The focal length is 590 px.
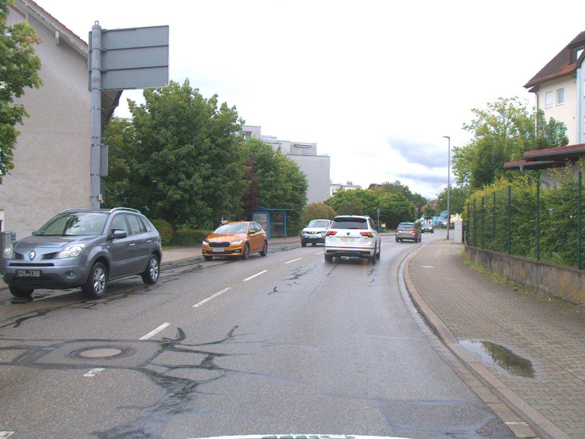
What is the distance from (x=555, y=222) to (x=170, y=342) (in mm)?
8339

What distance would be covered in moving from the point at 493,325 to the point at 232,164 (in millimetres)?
26418

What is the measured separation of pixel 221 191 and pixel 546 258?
73.9 feet

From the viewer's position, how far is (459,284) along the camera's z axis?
1415cm

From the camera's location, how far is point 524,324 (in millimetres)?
8785

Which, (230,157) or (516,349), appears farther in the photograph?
(230,157)

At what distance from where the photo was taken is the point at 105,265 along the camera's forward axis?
11.3 meters

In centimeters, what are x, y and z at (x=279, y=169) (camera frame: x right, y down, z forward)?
(-112, -406, 4991)

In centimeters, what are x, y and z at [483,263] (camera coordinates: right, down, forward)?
(570, 125, 1778)

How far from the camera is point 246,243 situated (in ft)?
74.8

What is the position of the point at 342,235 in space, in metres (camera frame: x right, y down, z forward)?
(1.69, 0.51, 20.18)

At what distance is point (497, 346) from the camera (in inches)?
291

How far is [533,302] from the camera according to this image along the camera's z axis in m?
10.8

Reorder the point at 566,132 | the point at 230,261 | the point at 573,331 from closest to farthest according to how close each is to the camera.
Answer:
the point at 573,331 → the point at 230,261 → the point at 566,132

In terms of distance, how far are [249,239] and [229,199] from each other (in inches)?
399

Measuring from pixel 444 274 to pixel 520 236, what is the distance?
10.2ft

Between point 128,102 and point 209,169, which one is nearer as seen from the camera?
point 209,169

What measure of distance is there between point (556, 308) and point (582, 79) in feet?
146

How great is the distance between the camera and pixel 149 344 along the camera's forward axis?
7.04 metres

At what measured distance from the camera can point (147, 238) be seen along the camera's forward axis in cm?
1326

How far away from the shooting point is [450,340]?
778cm

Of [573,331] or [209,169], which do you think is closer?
[573,331]

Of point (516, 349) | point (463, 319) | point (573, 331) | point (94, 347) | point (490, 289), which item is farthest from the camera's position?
point (490, 289)
